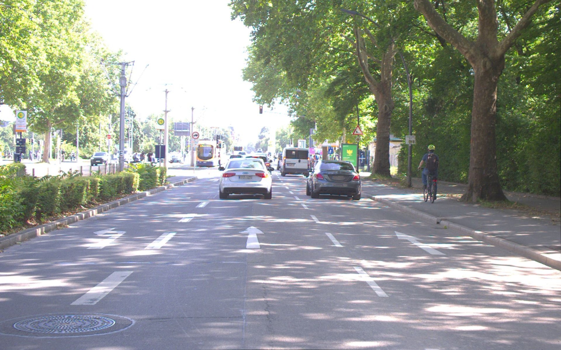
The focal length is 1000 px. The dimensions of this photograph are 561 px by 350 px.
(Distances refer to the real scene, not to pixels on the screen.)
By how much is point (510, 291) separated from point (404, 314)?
2.56 metres

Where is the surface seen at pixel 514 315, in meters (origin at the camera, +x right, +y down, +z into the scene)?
(2.32, 1.41, 9.84)

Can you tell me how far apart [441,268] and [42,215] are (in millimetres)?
10301

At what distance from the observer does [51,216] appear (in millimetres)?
20689

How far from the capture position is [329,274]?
1271 cm

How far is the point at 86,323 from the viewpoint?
28.5 ft

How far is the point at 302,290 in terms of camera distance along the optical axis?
11.2 metres

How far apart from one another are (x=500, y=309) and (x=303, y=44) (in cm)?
4342

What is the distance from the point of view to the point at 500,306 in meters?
10.4

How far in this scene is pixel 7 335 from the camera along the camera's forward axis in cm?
827

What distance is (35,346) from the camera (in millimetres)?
7716

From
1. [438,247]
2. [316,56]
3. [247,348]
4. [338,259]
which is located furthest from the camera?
[316,56]

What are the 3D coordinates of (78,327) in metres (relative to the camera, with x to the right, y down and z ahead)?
(-1.70, 1.31, 8.50)

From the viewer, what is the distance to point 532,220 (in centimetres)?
2260

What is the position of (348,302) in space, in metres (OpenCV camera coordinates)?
(0.72, 1.34, 10.29)

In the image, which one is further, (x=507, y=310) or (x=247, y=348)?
(x=507, y=310)

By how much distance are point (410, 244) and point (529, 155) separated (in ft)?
74.9

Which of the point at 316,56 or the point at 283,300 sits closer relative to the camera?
the point at 283,300

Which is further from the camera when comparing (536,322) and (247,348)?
(536,322)

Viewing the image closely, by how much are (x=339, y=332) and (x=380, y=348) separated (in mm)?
737

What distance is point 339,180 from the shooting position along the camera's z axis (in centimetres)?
3550

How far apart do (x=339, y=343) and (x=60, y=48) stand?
74.4 m

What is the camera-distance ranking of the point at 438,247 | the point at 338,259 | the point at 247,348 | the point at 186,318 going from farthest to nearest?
the point at 438,247 > the point at 338,259 > the point at 186,318 > the point at 247,348
